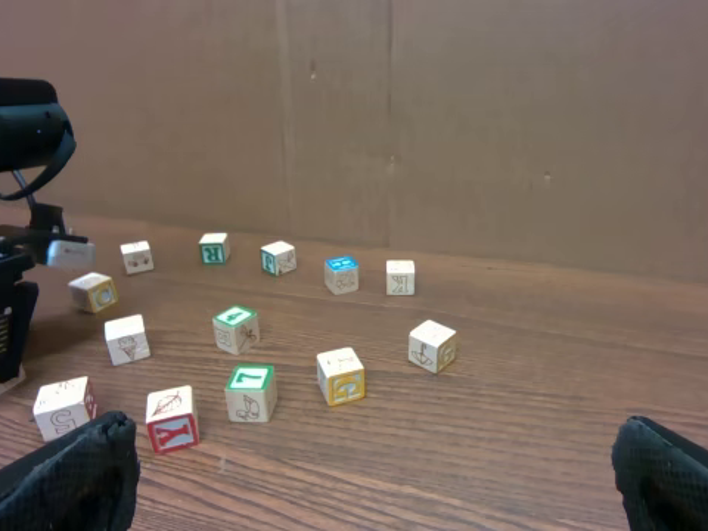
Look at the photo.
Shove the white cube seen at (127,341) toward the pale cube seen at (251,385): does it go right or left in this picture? right
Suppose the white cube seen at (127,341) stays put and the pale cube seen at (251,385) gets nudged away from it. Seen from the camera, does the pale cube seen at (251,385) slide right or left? right
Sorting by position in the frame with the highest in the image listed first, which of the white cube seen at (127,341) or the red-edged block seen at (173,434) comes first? the white cube
